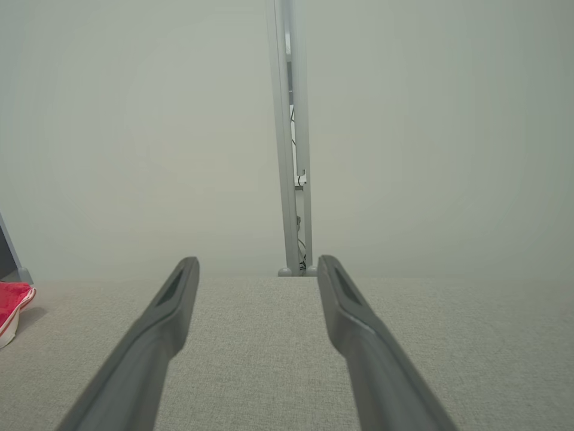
From where the picture was taken, the spot at column 495, row 395 is about 0.246 metres away.
The estimated depth of the spot at column 385, row 225 from the camera is 0.734 metres.
Of the spot at column 153, row 388 and the spot at column 568, row 212, the one farther from the camera is the spot at column 568, row 212.
